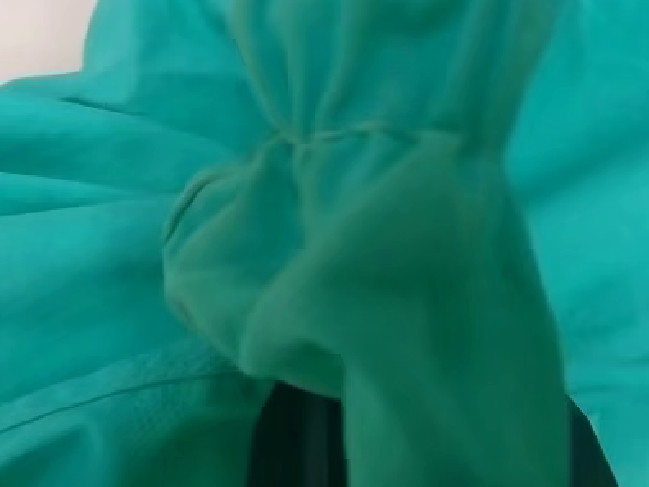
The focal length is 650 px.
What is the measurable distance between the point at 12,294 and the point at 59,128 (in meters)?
0.03

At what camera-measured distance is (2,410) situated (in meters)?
0.09

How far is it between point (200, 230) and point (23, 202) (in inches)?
1.58

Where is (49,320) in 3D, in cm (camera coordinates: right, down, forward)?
(-3.8, 1.1, 9.0)

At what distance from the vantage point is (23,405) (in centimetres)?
8.9

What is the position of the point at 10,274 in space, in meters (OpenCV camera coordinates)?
(-0.043, 0.004, 0.090)

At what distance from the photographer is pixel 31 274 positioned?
9.0 cm

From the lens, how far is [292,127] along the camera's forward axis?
0.244 feet

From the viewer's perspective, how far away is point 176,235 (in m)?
0.08

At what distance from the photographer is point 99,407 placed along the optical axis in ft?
0.29

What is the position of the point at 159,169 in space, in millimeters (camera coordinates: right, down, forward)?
(-25, -11, 100)

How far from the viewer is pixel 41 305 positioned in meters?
0.09

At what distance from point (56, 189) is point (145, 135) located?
0.02 meters

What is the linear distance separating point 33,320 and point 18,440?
16 millimetres

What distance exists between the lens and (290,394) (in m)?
0.07

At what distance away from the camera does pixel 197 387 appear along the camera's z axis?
8.8cm

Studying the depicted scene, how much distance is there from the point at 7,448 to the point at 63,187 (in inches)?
1.52

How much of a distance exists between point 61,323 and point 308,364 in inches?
1.67
